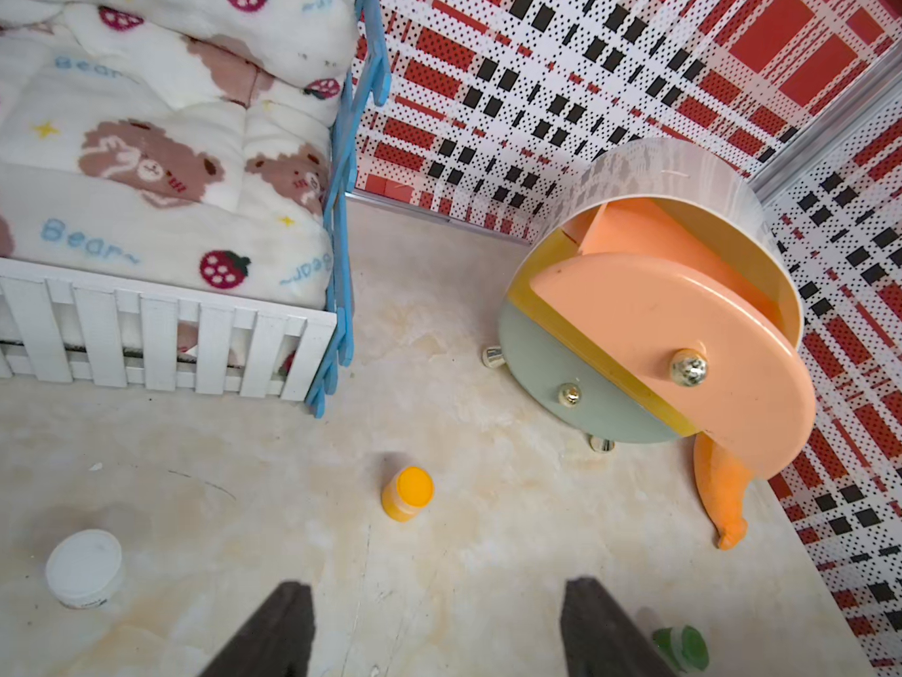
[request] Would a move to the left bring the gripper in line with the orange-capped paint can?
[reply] Yes
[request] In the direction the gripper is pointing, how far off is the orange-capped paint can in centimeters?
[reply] ~19.6 cm
